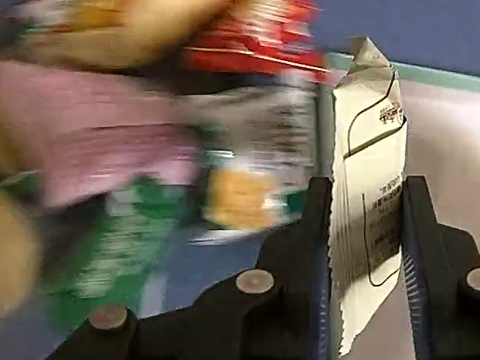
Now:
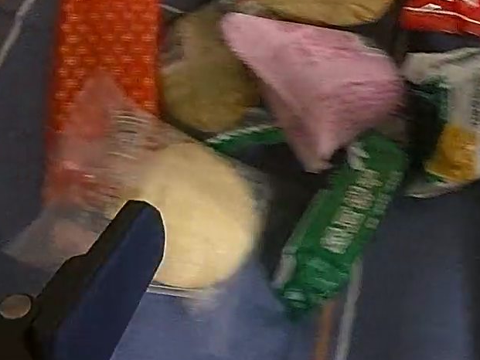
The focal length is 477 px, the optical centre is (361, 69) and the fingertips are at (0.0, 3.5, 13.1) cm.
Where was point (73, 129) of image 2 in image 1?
out of view
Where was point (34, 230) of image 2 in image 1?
out of view
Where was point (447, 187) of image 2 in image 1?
[238, 234]
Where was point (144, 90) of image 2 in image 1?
out of view
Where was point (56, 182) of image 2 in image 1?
out of view
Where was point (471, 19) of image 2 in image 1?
[263, 56]
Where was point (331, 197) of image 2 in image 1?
[87, 243]
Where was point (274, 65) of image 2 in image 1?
[27, 112]
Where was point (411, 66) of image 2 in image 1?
[186, 108]
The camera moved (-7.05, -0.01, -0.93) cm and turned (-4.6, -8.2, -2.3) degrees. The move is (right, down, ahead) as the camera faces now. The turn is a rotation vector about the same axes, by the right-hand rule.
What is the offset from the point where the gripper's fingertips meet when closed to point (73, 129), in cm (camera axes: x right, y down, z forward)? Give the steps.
Same point in image 1: out of view, so can't triangulate
Depth ≈ 15.9 cm
Right of the camera ≈ -11.1 cm
Down from the camera ≈ 2.3 cm
From the fingertips = (right, down, depth) - fingertips = (-11.1, 2.3, 15.9) - (0.0, 3.5, 13.1) = (-11.1, -1.2, 2.8) cm
Between the fingers? no
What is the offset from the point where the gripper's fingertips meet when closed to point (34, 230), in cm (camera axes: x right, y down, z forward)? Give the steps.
Same point in image 1: out of view, so can't triangulate
Depth ≈ 15.7 cm
Right of the camera ≈ -13.7 cm
Down from the camera ≈ 6.8 cm
From the fingertips = (right, down, depth) - fingertips = (-13.7, 6.8, 15.7) - (0.0, 3.5, 13.1) = (-13.7, 3.3, 2.6) cm
Between the fingers? no
